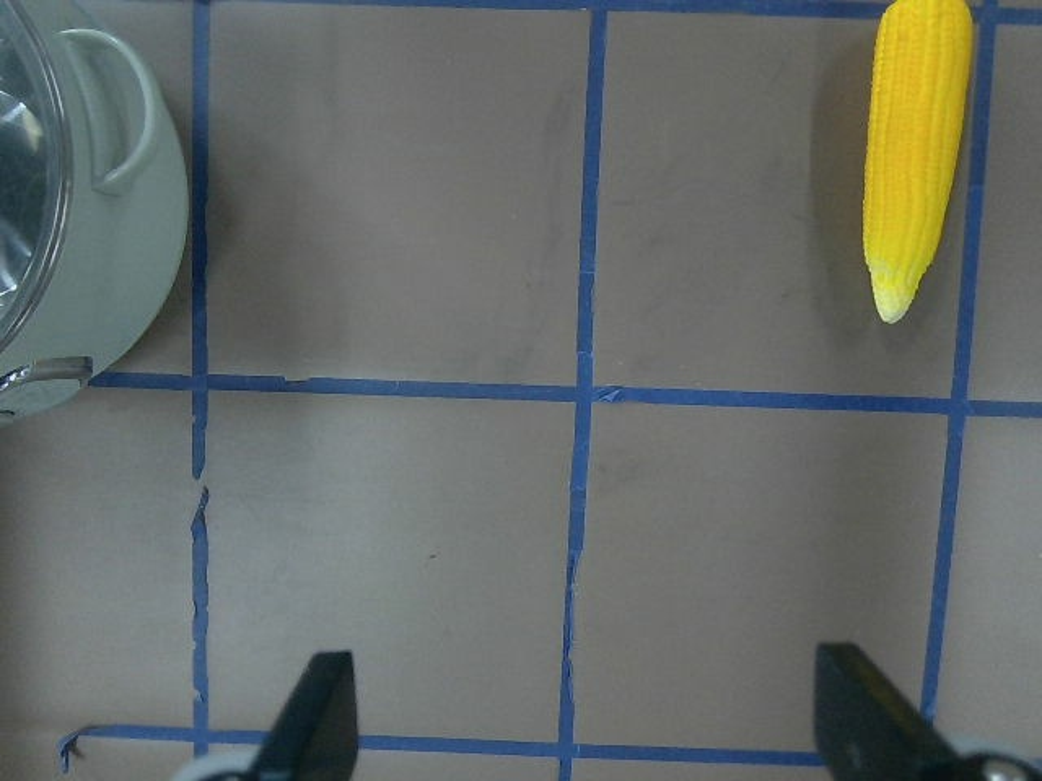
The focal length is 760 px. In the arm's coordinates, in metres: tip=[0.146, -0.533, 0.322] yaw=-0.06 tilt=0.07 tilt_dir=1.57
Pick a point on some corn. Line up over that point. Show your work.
Corn: at (923, 39)
Going straight down, the gripper lands at: (550, 464)
Error right in the image ≈ 0.211 m
Error up in the image ≈ 0.239 m
Image right, in the arm's axes = (cos(yaw), sin(yaw)) = (cos(-0.06), sin(-0.06)) = (0.998, -0.060)
Image up, in the arm's axes = (-sin(yaw), cos(yaw)) = (0.060, 0.998)
Move = error right × image right + error up × image up = 0.211 × (0.998, -0.060) + 0.239 × (0.060, 0.998) = (0.225, 0.226) m
Goal = tip + move = (0.146, -0.533) + (0.225, 0.226) = (0.371, -0.307) m
Distance to move = √(0.225² + 0.226²) = 0.319 m
Lined up to begin with (within 0.02 m)? 0.319 ≥ 0.02, so no
